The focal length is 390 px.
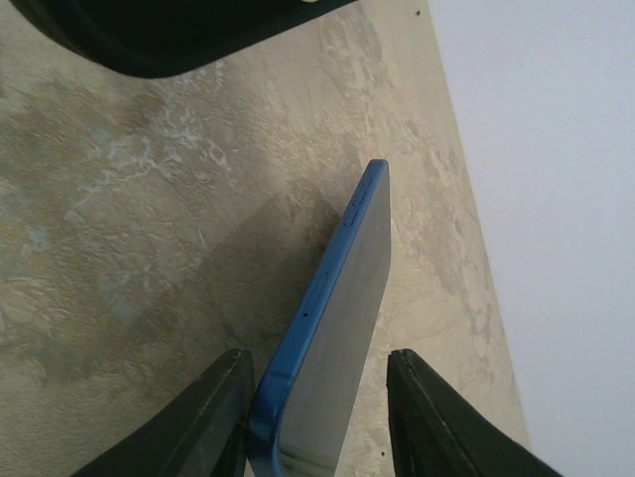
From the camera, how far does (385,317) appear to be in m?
0.228

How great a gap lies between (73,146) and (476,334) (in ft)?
1.216

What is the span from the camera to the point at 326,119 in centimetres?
20.1

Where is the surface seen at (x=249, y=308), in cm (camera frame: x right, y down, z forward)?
(-2.5, 2.7, 14.4)

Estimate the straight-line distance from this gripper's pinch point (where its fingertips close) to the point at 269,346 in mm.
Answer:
58

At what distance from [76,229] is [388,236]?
0.146m

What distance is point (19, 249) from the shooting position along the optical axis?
0.089 meters

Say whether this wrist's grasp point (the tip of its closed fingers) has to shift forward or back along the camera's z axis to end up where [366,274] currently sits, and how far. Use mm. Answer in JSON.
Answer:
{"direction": "forward", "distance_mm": 64}

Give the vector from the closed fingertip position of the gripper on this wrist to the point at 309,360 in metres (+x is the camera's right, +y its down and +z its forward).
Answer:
(-0.003, -0.002, 0.002)

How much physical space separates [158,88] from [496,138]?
0.356m

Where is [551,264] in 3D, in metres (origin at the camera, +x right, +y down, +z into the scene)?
(0.250, 0.030, 0.412)

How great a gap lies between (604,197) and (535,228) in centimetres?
6.7

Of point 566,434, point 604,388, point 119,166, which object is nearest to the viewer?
point 119,166

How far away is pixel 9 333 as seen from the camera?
8.6 cm

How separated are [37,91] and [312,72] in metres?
0.129

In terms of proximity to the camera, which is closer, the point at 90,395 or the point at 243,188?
the point at 90,395

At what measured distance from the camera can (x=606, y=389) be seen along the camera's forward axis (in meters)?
0.438

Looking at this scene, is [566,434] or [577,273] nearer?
[577,273]

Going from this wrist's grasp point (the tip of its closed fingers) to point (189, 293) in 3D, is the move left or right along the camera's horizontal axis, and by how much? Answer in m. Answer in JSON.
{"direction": "left", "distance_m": 0.042}

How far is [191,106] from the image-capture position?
0.133 m

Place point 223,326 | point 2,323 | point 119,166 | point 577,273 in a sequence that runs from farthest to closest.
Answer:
point 577,273 > point 223,326 > point 119,166 > point 2,323

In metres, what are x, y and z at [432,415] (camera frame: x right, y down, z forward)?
(0.019, 0.030, 0.064)

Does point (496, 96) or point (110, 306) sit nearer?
point (110, 306)

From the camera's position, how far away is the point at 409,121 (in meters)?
0.293

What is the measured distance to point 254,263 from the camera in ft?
0.487

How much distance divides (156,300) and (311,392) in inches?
2.07

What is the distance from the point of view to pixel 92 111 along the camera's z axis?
0.106 meters
